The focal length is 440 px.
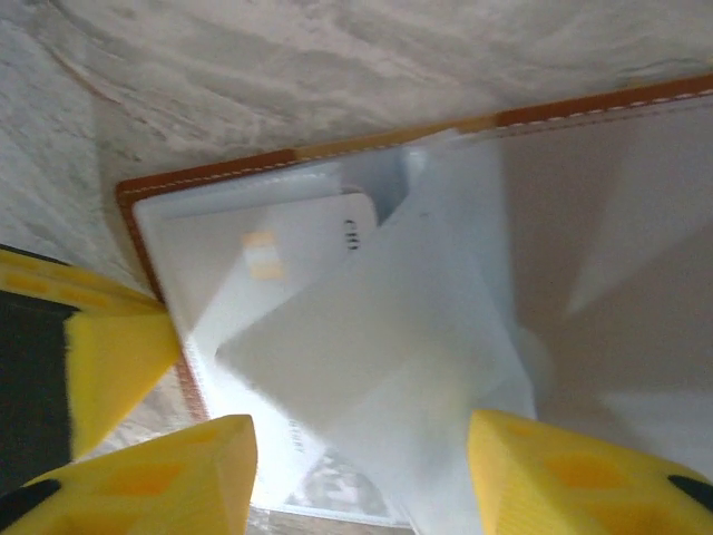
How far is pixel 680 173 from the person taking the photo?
0.248 ft

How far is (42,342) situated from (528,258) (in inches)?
4.03

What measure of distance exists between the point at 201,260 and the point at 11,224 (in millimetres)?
83

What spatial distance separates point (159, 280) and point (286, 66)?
2.81 inches

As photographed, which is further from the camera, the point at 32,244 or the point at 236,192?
the point at 32,244

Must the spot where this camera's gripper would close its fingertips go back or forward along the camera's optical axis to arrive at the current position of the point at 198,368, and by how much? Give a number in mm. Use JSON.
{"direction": "forward", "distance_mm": 35}

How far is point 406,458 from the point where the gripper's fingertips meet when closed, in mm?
15

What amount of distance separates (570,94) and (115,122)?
0.109m

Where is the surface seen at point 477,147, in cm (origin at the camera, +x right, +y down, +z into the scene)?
(2.4, -2.4, 8.6)

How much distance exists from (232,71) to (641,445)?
0.125 meters

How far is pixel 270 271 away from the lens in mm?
105

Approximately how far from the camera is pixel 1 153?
0.134 meters

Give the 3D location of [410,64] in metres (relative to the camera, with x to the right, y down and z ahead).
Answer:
(0.010, -0.040, 0.084)

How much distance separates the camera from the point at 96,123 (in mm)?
117

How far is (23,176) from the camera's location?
135 mm

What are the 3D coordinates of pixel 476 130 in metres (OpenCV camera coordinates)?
(0.023, -0.027, 0.085)

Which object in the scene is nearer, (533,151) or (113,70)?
(533,151)

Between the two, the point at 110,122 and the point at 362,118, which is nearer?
the point at 362,118

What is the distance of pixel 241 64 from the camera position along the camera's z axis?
0.096 metres

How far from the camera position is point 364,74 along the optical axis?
3.46 inches

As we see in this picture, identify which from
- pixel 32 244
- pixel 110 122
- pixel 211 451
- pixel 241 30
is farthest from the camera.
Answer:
pixel 32 244

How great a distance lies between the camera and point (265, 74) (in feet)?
0.312

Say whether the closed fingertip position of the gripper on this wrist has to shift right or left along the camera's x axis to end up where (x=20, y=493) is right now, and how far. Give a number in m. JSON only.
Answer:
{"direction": "left", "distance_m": 0.050}

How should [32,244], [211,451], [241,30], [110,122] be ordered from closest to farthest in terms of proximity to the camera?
[211,451], [241,30], [110,122], [32,244]

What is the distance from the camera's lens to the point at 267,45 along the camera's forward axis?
9.3cm

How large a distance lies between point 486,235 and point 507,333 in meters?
0.024

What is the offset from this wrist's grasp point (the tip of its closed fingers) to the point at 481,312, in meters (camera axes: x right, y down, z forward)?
(0.026, -0.026, 0.001)
